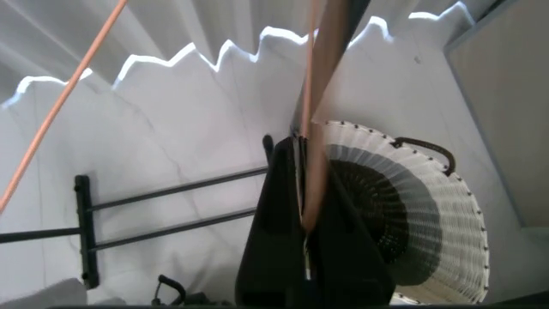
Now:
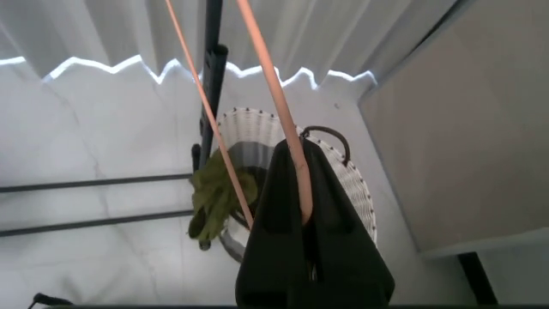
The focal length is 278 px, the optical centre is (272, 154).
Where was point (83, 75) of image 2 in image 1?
[145, 74]
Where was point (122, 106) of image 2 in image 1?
[187, 104]
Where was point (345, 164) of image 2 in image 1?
[447, 174]
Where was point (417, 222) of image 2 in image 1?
[522, 194]
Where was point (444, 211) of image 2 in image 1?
out of view
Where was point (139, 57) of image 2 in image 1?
[192, 44]
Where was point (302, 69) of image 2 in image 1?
[372, 20]
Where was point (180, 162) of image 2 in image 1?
[254, 156]
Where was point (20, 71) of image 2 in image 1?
[91, 84]
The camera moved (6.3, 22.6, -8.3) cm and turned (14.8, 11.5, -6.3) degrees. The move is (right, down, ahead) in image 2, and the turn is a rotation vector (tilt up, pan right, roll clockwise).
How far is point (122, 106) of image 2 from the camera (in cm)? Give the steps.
Match in image 1: (187, 104)
Lens distortion: small
Corrected for the turn = (187, 104) rotated by (-14.8, -11.5, 6.3) degrees = (126, 162)
Shift in y = 162 − 106 = 56 px
Pixels from centre = 162 − 154 = 8 px
Depth = (focal length × move down − pixels from centre × move ahead) / shift = (278 × 22.6 − 8 × (-8.3)) / 56 = (6282.8 − (-66.4)) / 56 = 6349.2 / 56 = 113.4 cm
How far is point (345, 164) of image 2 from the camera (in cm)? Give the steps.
Match in image 1: (447, 174)
Lens distortion: small
Corrected for the turn = (447, 174) rotated by (-14.8, -11.5, 6.3) degrees = (378, 259)
Shift in y = 259 − 164 = 95 px
Pixels from centre = 259 − 154 = 105 px
Depth = (focal length × move down − pixels from centre × move ahead) / shift = (278 × 22.6 − 105 × (-8.3)) / 95 = (6282.8 − (-871.5)) / 95 = 7154.3 / 95 = 75.3 cm
